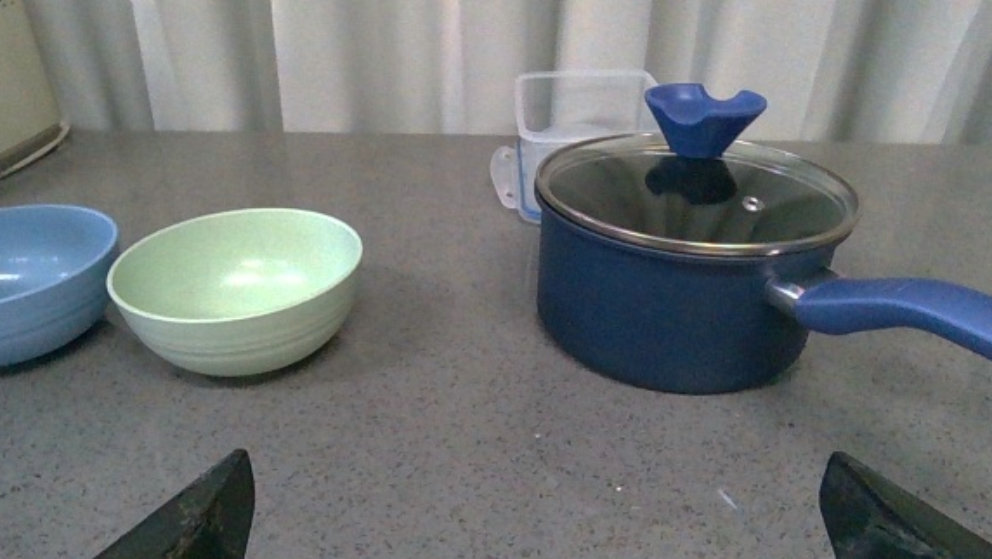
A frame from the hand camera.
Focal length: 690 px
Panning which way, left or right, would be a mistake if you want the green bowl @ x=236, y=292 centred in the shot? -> right
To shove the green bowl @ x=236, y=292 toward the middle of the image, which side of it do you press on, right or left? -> left
